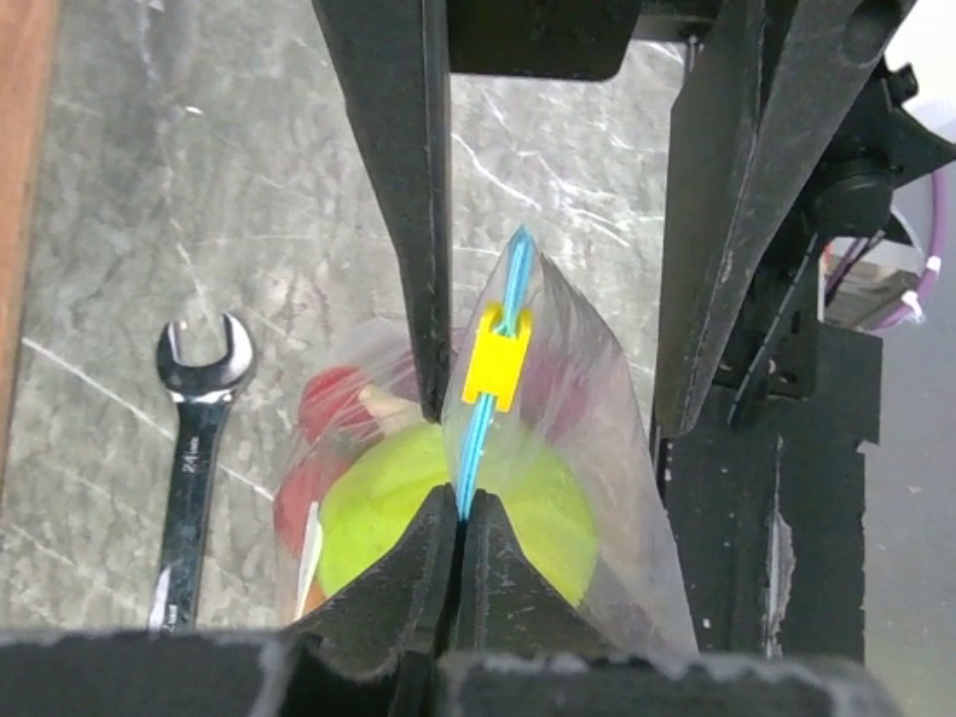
The horizontal offset in the image from the tool tip to the blue zip strip is 0.9 cm to the right.
Measured along the approach axis, the fingertips are short of the wrench by 16.4 cm.
For alignment with the wrench, the direction of travel is left.
The gripper's remaining advance to be level with the blue zip strip is 1.6 cm.
